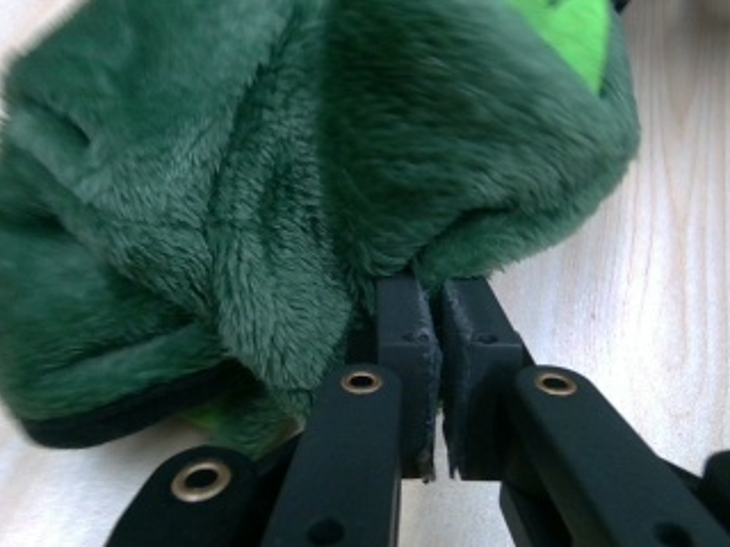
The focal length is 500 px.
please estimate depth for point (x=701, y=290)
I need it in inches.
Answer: about 5.9 in
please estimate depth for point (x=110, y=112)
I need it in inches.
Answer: about 3.6 in
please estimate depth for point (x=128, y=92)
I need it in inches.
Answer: about 3.7 in
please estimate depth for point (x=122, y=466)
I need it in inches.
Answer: about 4.7 in
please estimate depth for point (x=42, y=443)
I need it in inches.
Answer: about 3.5 in
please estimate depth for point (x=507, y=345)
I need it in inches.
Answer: about 2.9 in
